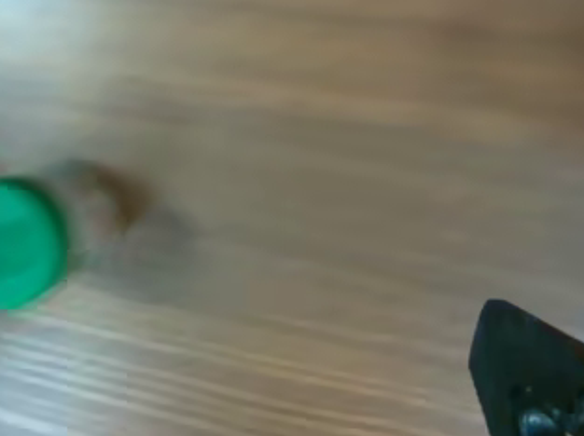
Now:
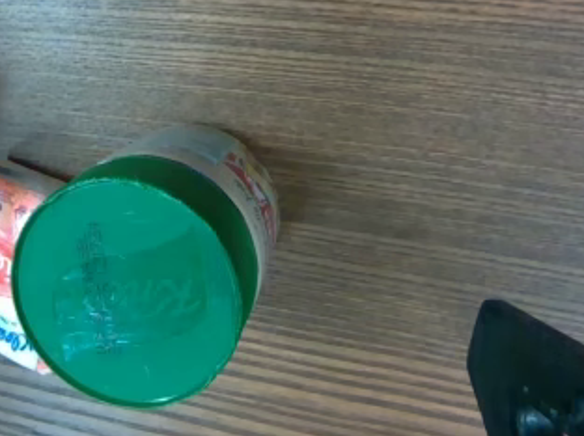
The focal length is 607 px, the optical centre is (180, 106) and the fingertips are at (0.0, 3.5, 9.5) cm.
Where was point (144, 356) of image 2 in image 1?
[3, 283]
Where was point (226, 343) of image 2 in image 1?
[45, 276]
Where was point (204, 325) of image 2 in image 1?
[36, 267]
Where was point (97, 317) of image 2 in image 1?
out of view
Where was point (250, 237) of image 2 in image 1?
[77, 224]
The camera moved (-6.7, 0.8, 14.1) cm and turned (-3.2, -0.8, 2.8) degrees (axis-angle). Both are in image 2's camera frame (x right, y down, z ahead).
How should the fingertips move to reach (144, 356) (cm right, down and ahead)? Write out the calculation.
In image 1: (3, 283)
Lens distortion: small
Without the rotation = (3, 283) rotated by (3.2, 0.8, -2.8) degrees = (23, 254)
Disparity in x = 23 - 144 = -121 px
Pixels from centre = 23 - 180 = -157 px
Depth = (focal length · move right - pixels from centre · move ahead) / disparity = (607 · (-6.7) - (-157) · 14.1) / (-121) = (-4066.9 - (-2213.7)) / (-121) = -1853.2 / (-121) = 15.3 cm
Right of the camera = (x - centre x) · depth / focal length = (144 - 180) · 15.3 / 607 = -0.9 cm
Down from the camera = (y - centre y) · depth / focal length = (356 - 106) · 15.3 / 607 = 6.3 cm
From the fingertips = (right, down, depth) - fingertips = (-0.9, 6.3, 15.3) - (0.0, 3.5, 9.5) = (-0.9, 2.8, 5.8) cm
Is that point where the fingertips would close? no
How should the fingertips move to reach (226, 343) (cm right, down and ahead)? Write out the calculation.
In image 1: (45, 276)
Lens distortion: small
Without the rotation = (45, 276) rotated by (3.2, 0.8, -2.8) degrees = (63, 246)
Disparity in x = 63 - 226 = -163 px
Pixels from centre = 63 - 180 = -117 px
Depth = (focal length · move right - pixels from centre · move ahead) / disparity = (607 · (-6.7) - (-117) · 14.1) / (-163) = (-4066.9 - (-1649.7)) / (-163) = -2417.2 / (-163) = 14.8 cm
Right of the camera = (x - centre x) · depth / focal length = (226 - 180) · 14.8 / 607 = 1.1 cm
Down from the camera = (y - centre y) · depth / focal length = (343 - 106) · 14.8 / 607 = 5.8 cm
From the fingertips = (right, down, depth) - fingertips = (1.1, 5.8, 14.8) - (0.0, 3.5, 9.5) = (1.1, 2.3, 5.3) cm
Is that point where the fingertips would close? no
